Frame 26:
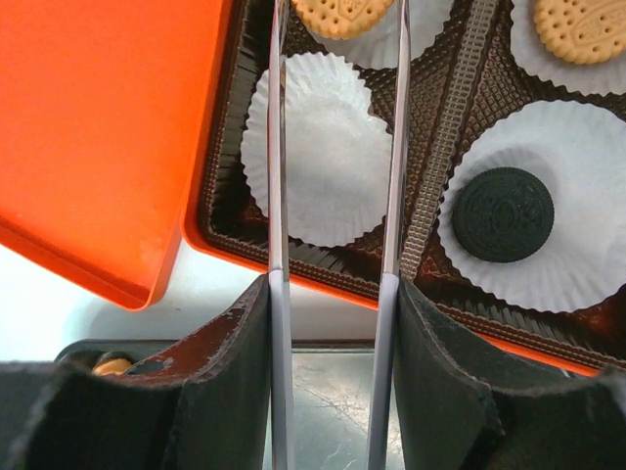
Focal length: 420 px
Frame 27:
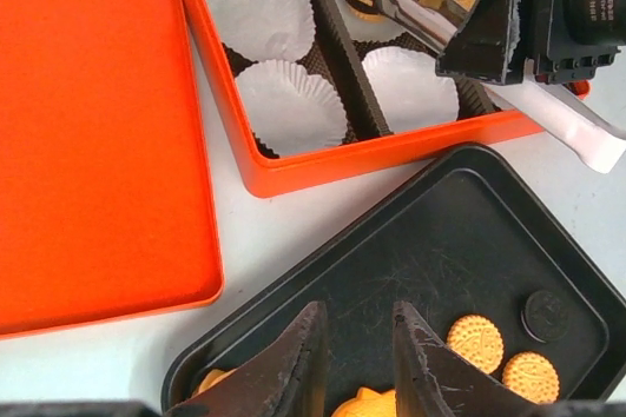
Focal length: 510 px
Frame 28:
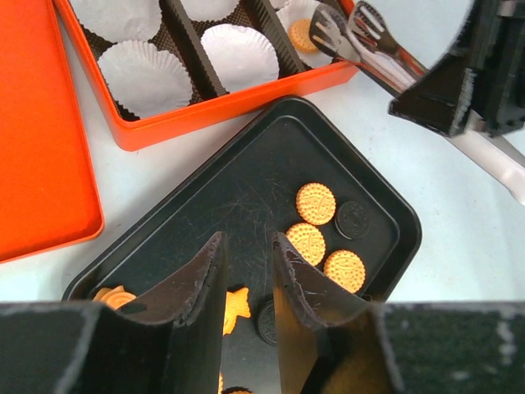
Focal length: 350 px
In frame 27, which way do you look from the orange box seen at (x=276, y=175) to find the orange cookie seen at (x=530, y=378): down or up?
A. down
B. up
A

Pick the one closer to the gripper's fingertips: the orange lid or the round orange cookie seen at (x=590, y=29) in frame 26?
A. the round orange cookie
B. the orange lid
A

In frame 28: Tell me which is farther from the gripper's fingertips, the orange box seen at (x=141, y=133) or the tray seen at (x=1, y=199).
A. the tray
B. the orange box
A

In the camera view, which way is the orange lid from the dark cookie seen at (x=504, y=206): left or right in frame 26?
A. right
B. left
B

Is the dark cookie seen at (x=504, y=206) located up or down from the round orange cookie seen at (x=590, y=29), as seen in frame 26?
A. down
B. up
A

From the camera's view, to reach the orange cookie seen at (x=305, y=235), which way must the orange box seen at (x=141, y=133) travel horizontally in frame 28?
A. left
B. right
B

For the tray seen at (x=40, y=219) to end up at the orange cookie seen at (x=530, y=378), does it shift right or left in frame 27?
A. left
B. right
B

